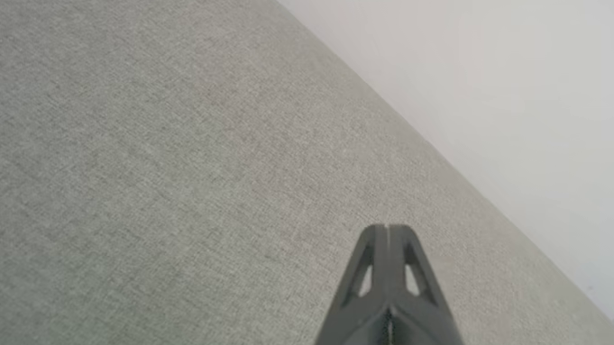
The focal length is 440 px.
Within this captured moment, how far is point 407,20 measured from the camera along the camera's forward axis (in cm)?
62.2

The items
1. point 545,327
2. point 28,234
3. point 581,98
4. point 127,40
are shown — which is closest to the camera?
point 28,234

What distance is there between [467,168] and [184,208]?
1.884 feet

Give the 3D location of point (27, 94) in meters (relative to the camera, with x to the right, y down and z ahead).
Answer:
(-0.123, -0.035, 0.222)

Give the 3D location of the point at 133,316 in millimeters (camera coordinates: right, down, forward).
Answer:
(-67, 57, 186)

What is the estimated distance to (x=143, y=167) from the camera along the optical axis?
0.753 feet

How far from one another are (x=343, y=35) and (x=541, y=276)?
1.435 feet

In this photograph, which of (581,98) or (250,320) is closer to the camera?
(250,320)

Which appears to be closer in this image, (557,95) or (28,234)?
(28,234)

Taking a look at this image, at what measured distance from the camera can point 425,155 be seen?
1.435ft

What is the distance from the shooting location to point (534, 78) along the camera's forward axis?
1.969 ft

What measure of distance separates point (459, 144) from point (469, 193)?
0.253 meters

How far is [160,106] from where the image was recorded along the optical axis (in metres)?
0.262

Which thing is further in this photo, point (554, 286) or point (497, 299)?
point (554, 286)

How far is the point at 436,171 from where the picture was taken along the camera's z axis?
16.81 inches

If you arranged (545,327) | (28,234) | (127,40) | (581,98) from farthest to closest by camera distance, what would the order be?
(581,98) > (545,327) > (127,40) > (28,234)

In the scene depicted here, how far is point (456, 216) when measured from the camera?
387 millimetres

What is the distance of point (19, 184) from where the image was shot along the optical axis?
0.194 metres

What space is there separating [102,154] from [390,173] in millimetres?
215

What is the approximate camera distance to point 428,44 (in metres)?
0.628

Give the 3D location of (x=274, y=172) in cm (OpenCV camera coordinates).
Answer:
(-1.8, 0.0, 27.9)

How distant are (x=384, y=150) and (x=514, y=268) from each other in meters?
0.175

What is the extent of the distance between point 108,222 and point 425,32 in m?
0.538
